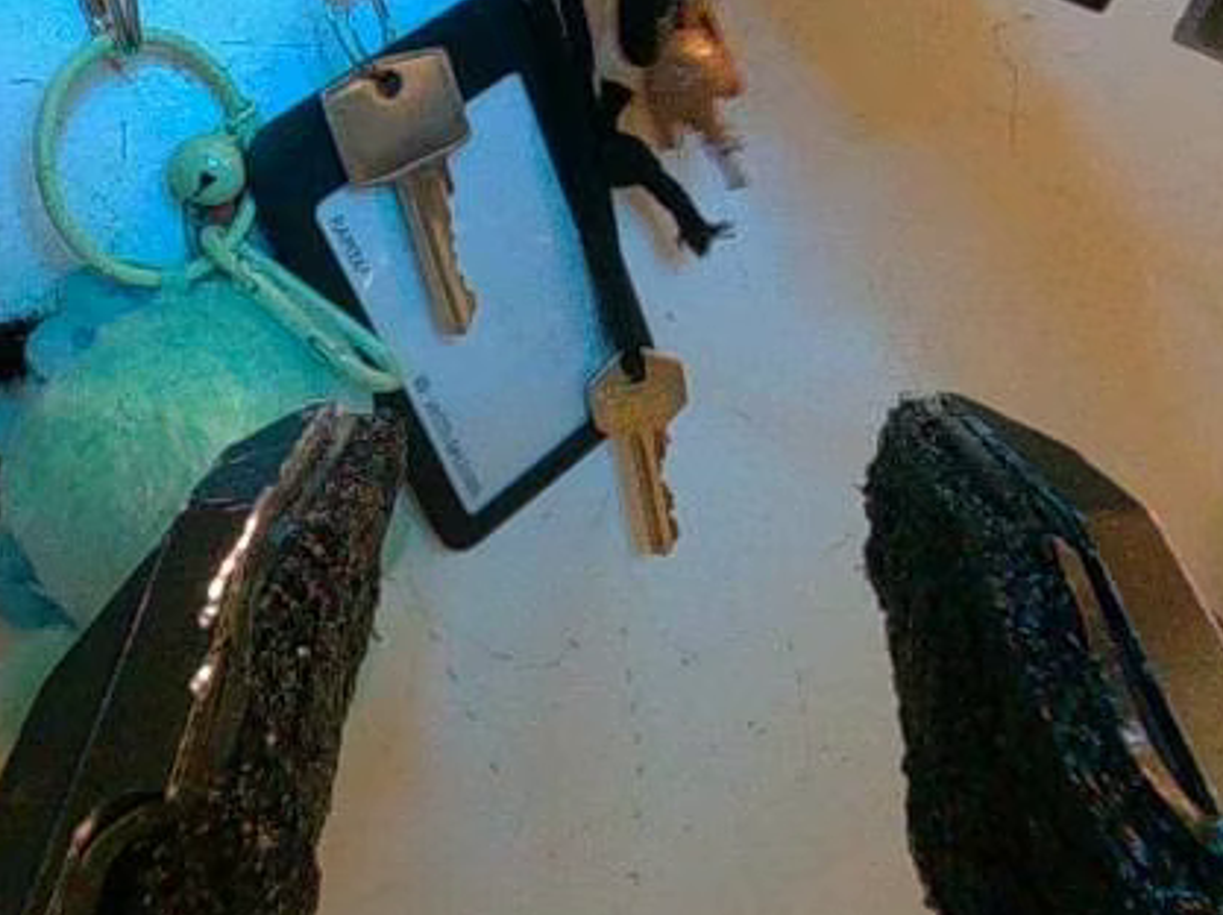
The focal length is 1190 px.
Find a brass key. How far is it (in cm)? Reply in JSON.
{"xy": [394, 109], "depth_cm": 21.5}
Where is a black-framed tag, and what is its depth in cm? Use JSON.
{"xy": [532, 350], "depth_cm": 25.5}
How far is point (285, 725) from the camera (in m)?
0.082
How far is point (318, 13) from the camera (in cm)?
21.6
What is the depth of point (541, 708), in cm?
28.7
